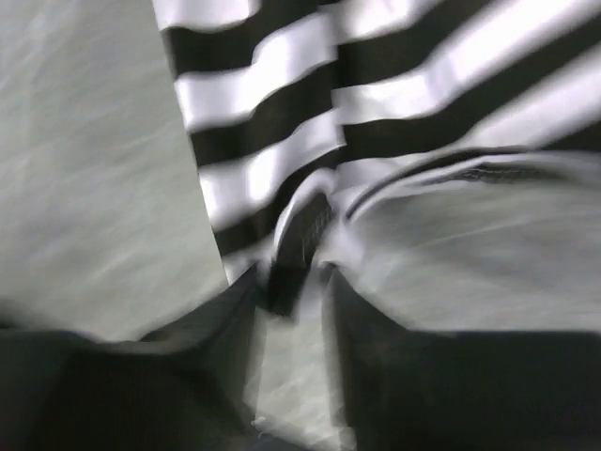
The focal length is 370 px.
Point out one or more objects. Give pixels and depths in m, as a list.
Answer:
- cloth (310,132): 0.175 m

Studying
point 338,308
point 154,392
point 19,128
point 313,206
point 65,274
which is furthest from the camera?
point 65,274

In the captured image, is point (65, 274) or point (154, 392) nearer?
point (154, 392)

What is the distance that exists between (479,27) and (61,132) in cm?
27.1

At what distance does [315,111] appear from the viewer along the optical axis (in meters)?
0.173

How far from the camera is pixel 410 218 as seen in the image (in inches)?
7.57

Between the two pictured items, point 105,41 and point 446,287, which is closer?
point 446,287

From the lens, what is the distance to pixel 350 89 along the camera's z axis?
0.173 m

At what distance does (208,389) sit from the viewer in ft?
0.208

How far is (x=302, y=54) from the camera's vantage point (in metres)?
0.166

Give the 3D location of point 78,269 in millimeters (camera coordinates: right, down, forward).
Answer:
(-189, 38, 302)

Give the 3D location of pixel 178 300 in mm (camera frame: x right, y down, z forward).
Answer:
(-95, 56, 271)

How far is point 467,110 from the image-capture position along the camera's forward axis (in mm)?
163

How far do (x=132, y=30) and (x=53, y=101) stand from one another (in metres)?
0.088

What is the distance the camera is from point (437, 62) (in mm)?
161

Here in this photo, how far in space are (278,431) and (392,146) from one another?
0.227 metres

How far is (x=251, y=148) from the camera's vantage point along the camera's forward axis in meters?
0.181

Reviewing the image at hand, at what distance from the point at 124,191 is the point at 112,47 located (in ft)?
0.302
